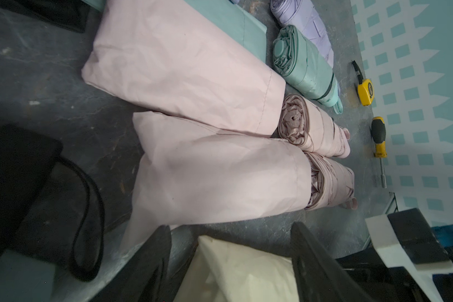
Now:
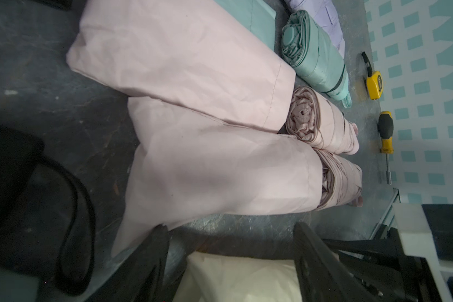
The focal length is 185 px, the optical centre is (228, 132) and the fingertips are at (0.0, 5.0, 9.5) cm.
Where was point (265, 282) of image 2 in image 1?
[265, 266]
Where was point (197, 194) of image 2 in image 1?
[194, 196]
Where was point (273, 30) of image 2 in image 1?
[265, 43]
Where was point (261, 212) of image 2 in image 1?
[255, 213]
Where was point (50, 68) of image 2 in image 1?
[67, 81]
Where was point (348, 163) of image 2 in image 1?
[339, 165]
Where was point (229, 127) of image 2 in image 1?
[222, 135]
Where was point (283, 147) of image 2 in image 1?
[273, 151]
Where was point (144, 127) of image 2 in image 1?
[147, 139]
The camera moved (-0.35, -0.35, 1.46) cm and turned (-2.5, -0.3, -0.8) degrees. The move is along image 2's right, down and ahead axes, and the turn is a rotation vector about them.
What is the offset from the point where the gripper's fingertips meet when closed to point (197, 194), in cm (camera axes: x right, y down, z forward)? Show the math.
In image 1: (194, 196)
Lens distortion: small
Without the rotation = (194, 196) rotated by (2.5, 0.3, 0.8) degrees = (195, 187)
Shift in y = 187 - 194 = -7 px, too small to triangulate
Depth ~ 9.9 cm
Right of the camera ~ -1.7 cm
Down from the camera ~ 3.1 cm
Offset = (right, down, depth) - fingertips = (-1.7, 3.1, 9.9) - (0.0, 5.0, 9.5) = (-1.7, -1.9, 0.4) cm
Would the fingertips close on that exact spot? maybe
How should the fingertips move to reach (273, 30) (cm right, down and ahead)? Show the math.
In image 1: (265, 43)
Lens distortion: small
Without the rotation = (265, 43) rotated by (2.5, 0.3, 0.8) degrees = (268, 33)
Shift in x = 268 - 273 = -5 px, too small to triangulate
Depth ~ 21.2 cm
Right of the camera ~ 5.1 cm
Down from the camera ~ -10.9 cm
Offset = (right, down, depth) - fingertips = (5.1, -10.9, 21.2) - (0.0, 5.0, 9.5) = (5.1, -15.9, 11.7) cm
Would the fingertips close on that exact spot? no
